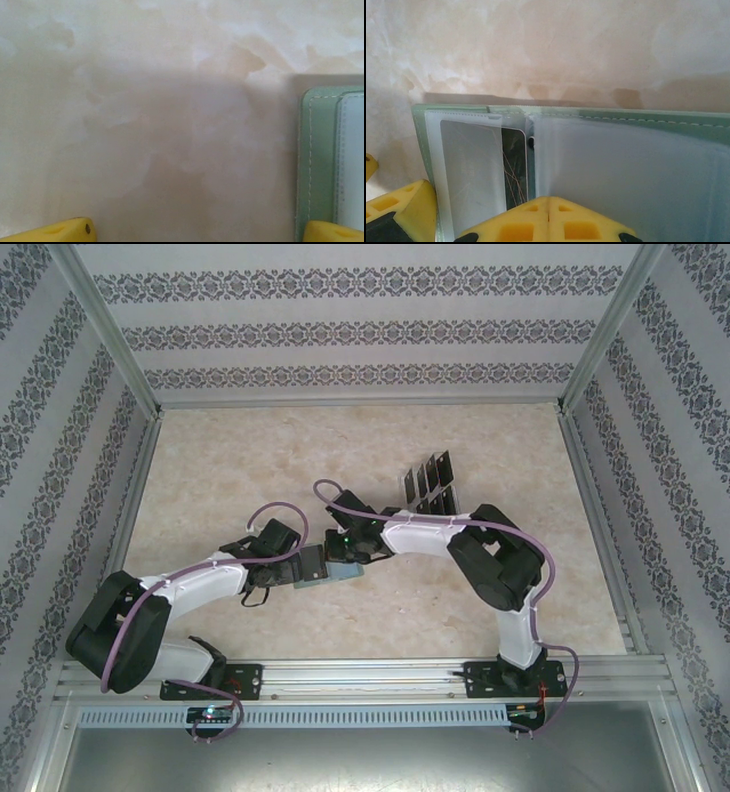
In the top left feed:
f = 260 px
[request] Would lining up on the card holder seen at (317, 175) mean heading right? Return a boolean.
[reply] True
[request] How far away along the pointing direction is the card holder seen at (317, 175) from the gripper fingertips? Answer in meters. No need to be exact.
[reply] 0.01
